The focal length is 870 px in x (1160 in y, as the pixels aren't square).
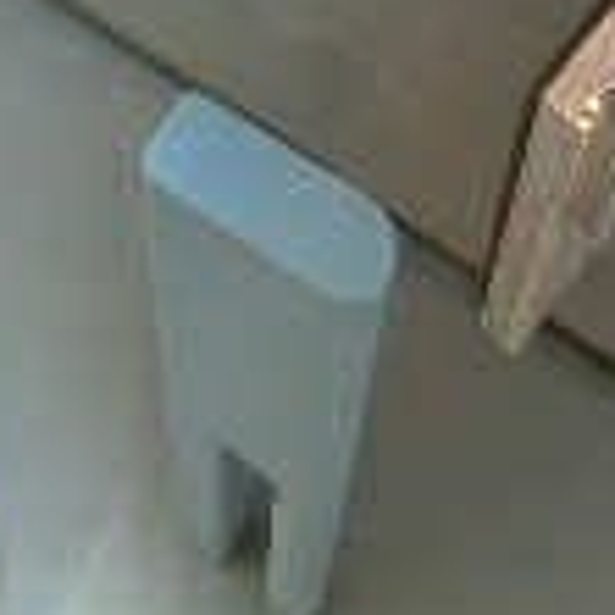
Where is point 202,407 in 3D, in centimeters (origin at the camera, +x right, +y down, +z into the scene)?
(-2.7, 1.9, 22.3)

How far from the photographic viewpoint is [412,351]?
1.094 ft

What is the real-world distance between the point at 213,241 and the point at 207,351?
0.036 metres

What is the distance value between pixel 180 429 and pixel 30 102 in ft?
0.587

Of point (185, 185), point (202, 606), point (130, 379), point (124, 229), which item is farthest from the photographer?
point (124, 229)

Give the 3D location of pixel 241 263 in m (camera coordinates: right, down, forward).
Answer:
(-0.013, -0.007, 0.171)

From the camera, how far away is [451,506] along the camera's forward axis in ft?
1.016

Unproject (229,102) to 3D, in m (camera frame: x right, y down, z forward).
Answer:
(-0.033, -0.066, 0.366)

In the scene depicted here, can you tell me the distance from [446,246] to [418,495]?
0.078 meters

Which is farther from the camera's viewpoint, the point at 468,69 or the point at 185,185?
the point at 468,69

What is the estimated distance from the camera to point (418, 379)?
0.329 m

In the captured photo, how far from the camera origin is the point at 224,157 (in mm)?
173

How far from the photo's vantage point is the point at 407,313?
340 millimetres

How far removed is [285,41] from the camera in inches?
13.90

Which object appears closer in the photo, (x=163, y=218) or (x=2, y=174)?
(x=163, y=218)

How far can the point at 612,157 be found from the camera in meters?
0.113

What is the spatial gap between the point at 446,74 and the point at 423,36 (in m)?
0.014

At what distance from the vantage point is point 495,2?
32.3cm

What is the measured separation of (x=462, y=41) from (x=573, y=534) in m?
0.141

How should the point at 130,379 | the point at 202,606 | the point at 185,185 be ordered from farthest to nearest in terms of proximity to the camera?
the point at 130,379
the point at 202,606
the point at 185,185

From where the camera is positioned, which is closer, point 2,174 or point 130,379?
point 130,379

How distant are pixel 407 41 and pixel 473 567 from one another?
0.150 m

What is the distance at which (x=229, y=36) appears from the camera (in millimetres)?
361
